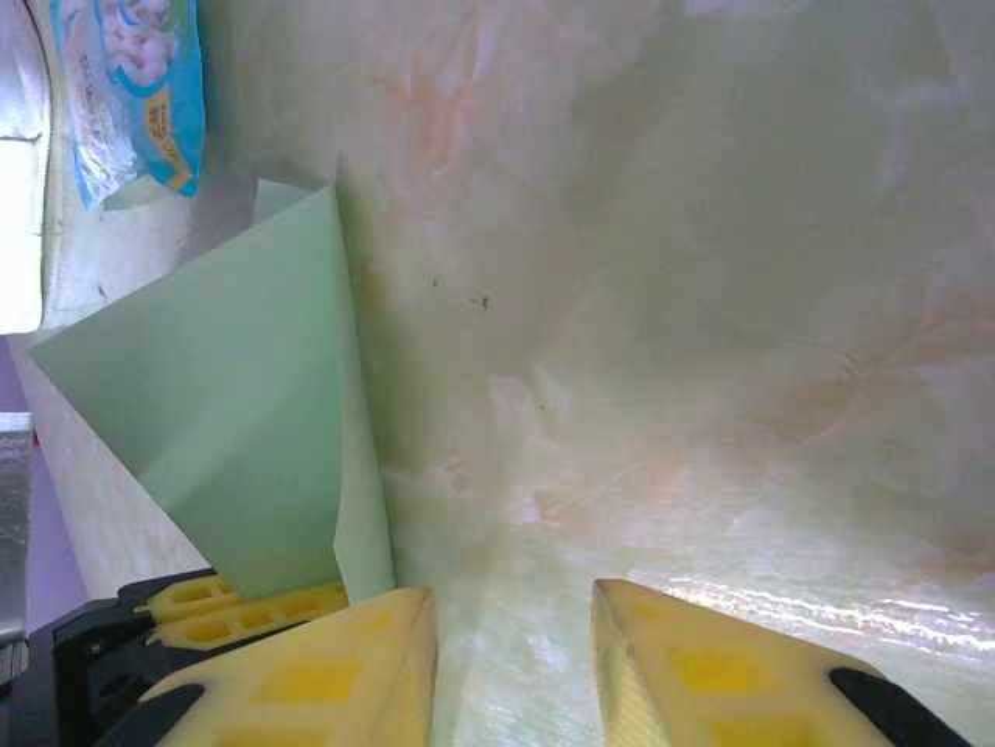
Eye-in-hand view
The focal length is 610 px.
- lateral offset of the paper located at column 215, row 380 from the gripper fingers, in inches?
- 3.1 in left
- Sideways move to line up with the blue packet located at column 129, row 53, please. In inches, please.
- 4.8 in left
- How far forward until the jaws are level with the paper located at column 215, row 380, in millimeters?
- Approximately 78 mm
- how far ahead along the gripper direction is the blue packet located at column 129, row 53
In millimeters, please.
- Approximately 151 mm
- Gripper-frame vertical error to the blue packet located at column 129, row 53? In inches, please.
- 3.4 in up
